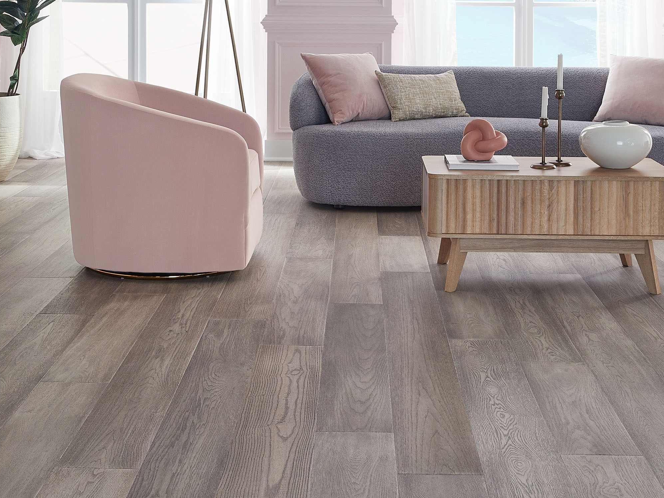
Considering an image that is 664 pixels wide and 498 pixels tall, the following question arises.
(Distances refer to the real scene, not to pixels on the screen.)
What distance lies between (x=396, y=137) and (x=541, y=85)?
115 centimetres

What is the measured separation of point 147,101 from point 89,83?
472 mm

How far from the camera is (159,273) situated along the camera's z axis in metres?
2.67

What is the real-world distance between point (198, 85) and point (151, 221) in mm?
2234

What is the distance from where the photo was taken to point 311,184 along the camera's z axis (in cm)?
383

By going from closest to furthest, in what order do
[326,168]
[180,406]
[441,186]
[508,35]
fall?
[180,406]
[441,186]
[326,168]
[508,35]

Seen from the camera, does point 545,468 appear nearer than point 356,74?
Yes

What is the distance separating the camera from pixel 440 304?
7.81 feet

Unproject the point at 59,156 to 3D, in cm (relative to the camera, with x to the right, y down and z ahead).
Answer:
(-209, -71, 542)

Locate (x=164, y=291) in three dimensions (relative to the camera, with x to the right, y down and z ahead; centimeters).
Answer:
(-60, 15, 251)

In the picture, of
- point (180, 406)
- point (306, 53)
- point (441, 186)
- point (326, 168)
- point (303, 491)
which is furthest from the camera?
point (306, 53)

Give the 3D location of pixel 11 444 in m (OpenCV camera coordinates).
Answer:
(-0.68, 0.41, 1.49)

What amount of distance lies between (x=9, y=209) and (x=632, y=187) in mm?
3051

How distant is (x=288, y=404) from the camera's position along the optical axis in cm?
168

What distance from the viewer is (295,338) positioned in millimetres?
2087

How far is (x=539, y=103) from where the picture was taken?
421 cm

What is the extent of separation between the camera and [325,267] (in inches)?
111

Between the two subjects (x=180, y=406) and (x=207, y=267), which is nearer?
(x=180, y=406)

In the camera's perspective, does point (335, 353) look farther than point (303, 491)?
Yes

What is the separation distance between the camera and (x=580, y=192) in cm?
250

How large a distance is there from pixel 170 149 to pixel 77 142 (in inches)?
13.0

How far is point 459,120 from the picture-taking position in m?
3.99

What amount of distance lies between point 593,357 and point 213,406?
1044 mm
